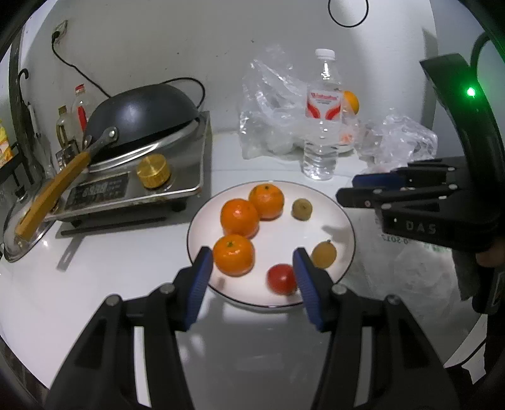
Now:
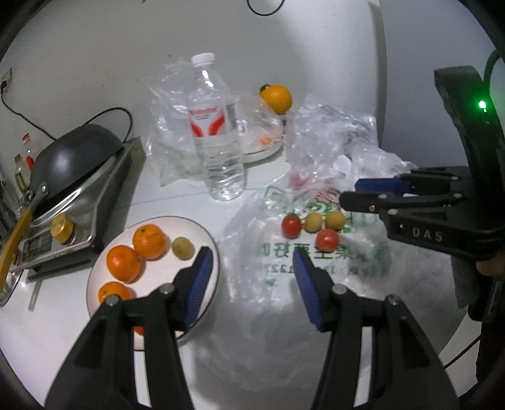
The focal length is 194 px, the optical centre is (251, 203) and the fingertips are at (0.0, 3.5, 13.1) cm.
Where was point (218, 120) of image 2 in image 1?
[336, 108]
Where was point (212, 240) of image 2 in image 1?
[337, 205]
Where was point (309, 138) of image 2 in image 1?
[393, 141]
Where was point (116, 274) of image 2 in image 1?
[233, 227]
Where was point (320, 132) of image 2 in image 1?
[402, 138]
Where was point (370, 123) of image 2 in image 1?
[434, 138]
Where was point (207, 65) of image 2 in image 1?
[329, 59]
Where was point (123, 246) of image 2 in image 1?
[242, 199]
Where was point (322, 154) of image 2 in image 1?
[401, 156]
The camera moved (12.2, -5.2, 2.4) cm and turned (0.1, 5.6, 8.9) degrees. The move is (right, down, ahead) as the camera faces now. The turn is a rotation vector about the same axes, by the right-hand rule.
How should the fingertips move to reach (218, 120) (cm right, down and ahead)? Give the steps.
In image 1: (336, 108)
Lens distortion: too large to triangulate
Depth ≈ 23.4 cm
Right of the camera ≈ -4.2 cm
Down from the camera ≈ -10.9 cm
Offset = (right, down, depth) - fingertips = (-4.2, -10.9, 23.4) - (0.0, 3.5, 13.1) = (-4.2, -14.4, 10.3) cm
Between the fingers? no
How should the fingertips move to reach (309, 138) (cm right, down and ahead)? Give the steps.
In image 1: (393, 141)
Lens distortion: too large to triangulate
Depth ≈ 26.4 cm
Right of the camera ≈ 8.5 cm
Down from the camera ≈ -9.6 cm
Offset = (right, down, depth) - fingertips = (8.5, -9.6, 26.4) - (0.0, 3.5, 13.1) = (8.5, -13.1, 13.3) cm
Between the fingers? no
